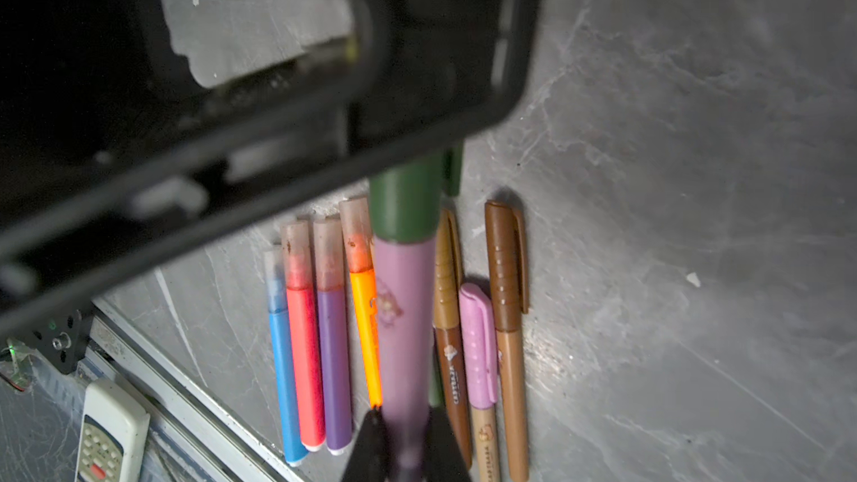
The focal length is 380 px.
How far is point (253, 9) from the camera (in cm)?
20.8
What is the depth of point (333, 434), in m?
0.221
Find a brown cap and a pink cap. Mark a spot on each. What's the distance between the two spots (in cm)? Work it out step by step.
Brown cap: at (507, 243), depth ≈ 17.2 cm
Pink cap: at (476, 311), depth ≈ 18.1 cm
Offset in the image plane ≈ 3.4 cm
Depth offset = 18.1 − 17.2 = 0.9 cm
Distance = √(offset in the image plane² + depth offset²) = √(3.4² + 0.9²) = 3.5 cm
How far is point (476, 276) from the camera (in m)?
0.191
